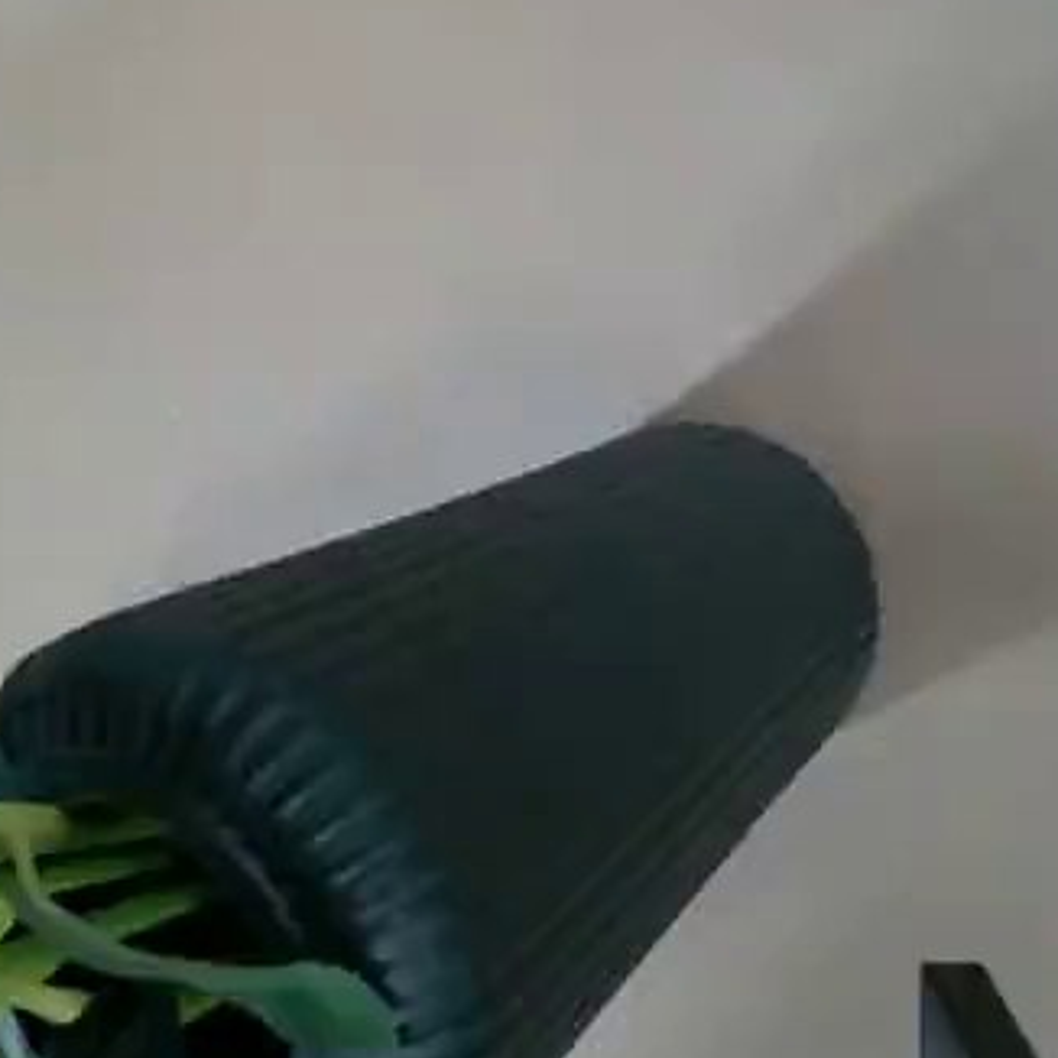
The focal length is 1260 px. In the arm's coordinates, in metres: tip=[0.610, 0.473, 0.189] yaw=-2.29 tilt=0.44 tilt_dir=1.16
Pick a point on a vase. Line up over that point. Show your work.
Vase: at (611, 679)
Where the gripper would land: (702, 811)
Offset right in the image ≈ -0.014 m
Offset up in the image ≈ 0.021 m
Image right, in the arm's axes = (cos(yaw), sin(yaw)) = (cos(-2.29), sin(-2.29)) = (-0.659, -0.752)
Image up, in the arm's axes = (-sin(yaw), cos(yaw)) = (0.752, -0.659)
Move = offset right · image right + offset up · image up = -0.014 · (-0.659, -0.752) + 0.021 · (0.752, -0.659) = (0.025, -0.003) m
Target = tip + move = (0.610, 0.473) + (0.025, -0.003) = (0.635, 0.470) m
Length of the move = √(0.025² + (-0.003)²) = 0.025 m
Lined up before the move (within 0.02 m)? 0.025 ≥ 0.02, so no
